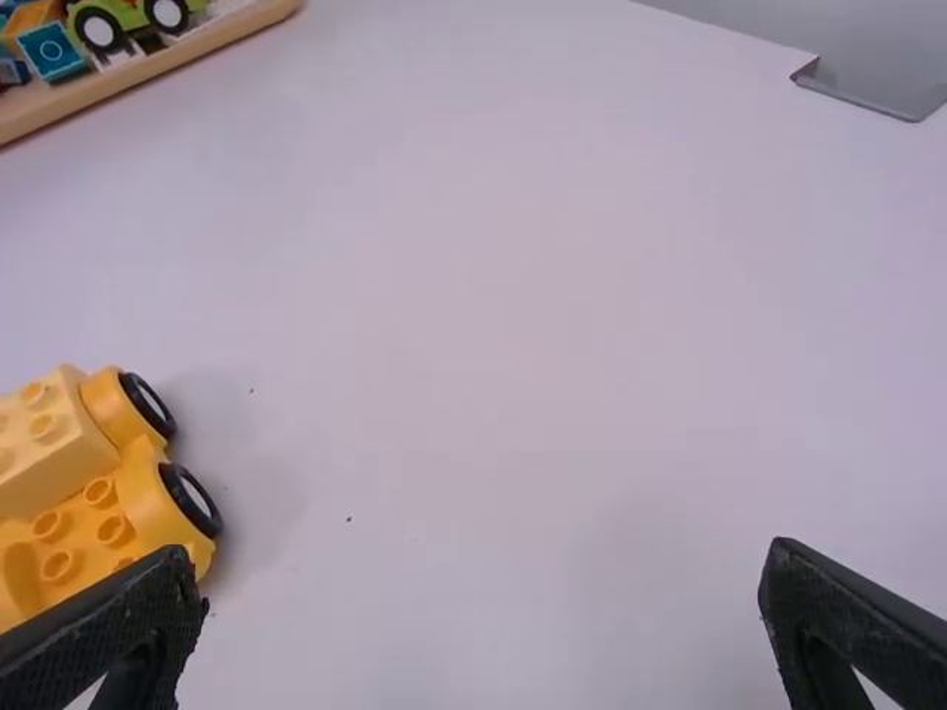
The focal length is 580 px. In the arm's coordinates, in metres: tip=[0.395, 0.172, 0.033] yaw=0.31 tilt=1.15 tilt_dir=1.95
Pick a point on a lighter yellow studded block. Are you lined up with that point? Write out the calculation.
Lighter yellow studded block: pixel (37, 435)
Spot straight below the gripper: (522, 667)
Offset right in the picture ≈ -0.134 m
Offset up in the picture ≈ 0.056 m
Picture right, in the arm's axes = (cos(yaw), sin(yaw)) = (cos(0.31), sin(0.31)) = (0.952, 0.305)
Picture up, in the arm's axes = (-sin(yaw), cos(yaw)) = (-0.305, 0.952)
Move = offset right × picture right + offset up × picture up = -0.134 × (0.952, 0.305) + 0.056 × (-0.305, 0.952) = (-0.145, 0.012) m
New position = tip + move = (0.395, 0.172) + (-0.145, 0.012) = (0.250, 0.184) m
Length of the move = √((-0.145)² + 0.012²) = 0.145 m
Lined up (within 0.02 m)? 0.145 ≥ 0.02, so no
